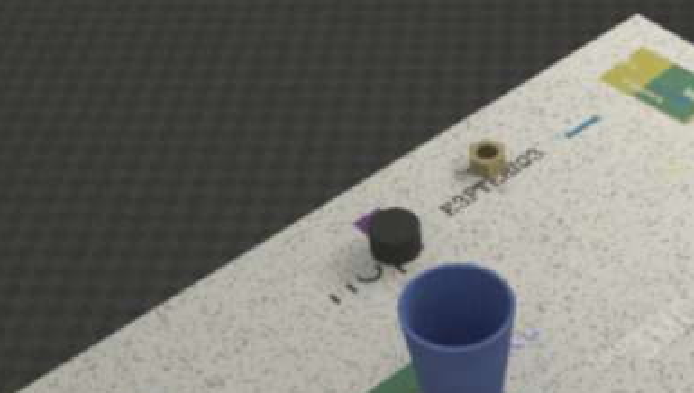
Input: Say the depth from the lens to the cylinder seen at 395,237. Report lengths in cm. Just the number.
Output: 91.7
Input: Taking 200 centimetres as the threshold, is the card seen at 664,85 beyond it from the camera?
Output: No
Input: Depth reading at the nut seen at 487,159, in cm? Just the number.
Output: 97.8
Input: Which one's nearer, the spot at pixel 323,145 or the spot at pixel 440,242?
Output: spot at pixel 440,242
